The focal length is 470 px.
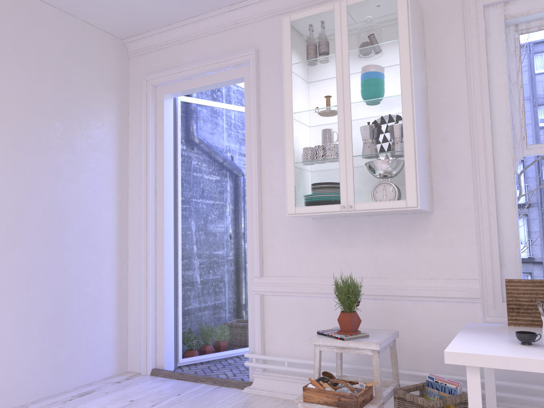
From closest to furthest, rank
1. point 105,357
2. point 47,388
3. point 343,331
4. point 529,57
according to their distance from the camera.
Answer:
point 343,331, point 529,57, point 47,388, point 105,357

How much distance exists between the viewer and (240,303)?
14.9 ft

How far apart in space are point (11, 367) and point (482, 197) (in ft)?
10.6

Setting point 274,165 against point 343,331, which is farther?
point 274,165

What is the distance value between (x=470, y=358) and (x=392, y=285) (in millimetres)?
1167

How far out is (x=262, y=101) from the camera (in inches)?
141

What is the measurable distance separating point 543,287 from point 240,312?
2.81 metres

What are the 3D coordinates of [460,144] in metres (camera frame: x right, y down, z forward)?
(1.15, -0.36, 2.87)

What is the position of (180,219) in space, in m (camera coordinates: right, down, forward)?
(-0.82, 0.14, 4.20)

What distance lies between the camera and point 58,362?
11.5ft

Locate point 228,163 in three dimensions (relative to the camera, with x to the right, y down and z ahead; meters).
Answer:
(-0.43, -0.39, 4.57)

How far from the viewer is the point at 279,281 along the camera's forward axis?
339 centimetres

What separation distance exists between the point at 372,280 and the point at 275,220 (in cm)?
83

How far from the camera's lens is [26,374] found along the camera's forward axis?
10.7 feet

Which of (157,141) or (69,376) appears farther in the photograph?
(157,141)

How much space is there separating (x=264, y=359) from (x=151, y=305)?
1.18 metres

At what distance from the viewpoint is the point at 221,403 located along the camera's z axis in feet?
10.4

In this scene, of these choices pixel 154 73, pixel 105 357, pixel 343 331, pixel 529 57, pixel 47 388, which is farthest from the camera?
pixel 154 73

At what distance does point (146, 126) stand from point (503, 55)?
2.80 metres

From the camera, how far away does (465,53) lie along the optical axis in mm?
2886

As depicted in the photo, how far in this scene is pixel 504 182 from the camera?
9.08ft

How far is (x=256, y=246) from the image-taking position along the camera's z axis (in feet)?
11.5

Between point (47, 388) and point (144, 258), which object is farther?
point (144, 258)
